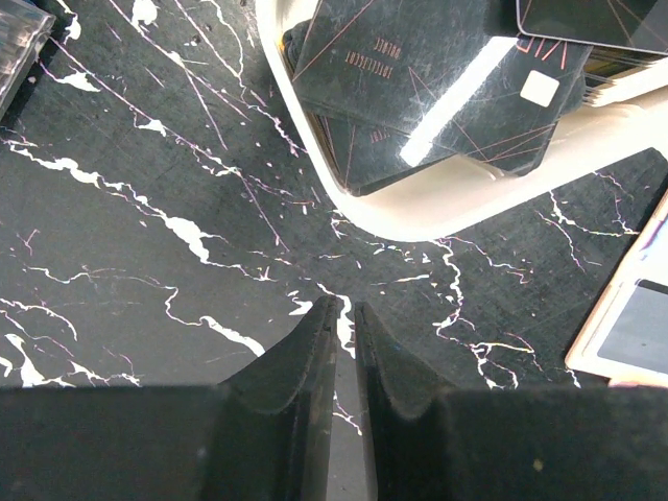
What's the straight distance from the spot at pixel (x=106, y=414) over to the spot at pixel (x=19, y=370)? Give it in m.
0.269
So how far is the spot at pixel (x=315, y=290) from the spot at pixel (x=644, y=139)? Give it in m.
0.160
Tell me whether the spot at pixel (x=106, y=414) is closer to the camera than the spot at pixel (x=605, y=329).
yes
